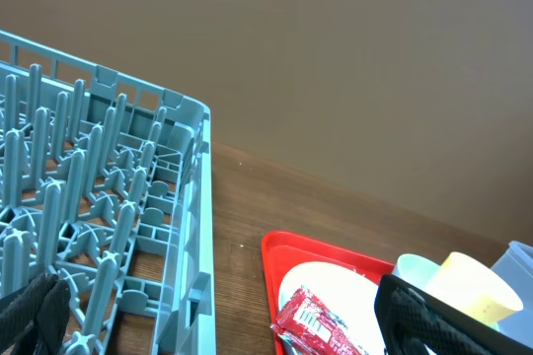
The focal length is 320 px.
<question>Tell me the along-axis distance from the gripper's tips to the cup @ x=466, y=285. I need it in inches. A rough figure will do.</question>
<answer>8 inches.</answer>
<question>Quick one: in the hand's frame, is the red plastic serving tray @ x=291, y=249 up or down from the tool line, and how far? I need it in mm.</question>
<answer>Down 195 millimeters.</answer>
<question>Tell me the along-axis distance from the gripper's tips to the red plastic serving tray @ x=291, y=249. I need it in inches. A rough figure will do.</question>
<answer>10 inches.</answer>
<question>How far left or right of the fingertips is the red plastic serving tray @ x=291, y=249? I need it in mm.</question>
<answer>Right 90 millimeters.</answer>
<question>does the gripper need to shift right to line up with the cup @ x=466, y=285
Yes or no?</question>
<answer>Yes.</answer>
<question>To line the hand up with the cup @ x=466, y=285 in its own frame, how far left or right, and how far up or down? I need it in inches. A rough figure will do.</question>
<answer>Right 11 inches / down 7 inches.</answer>
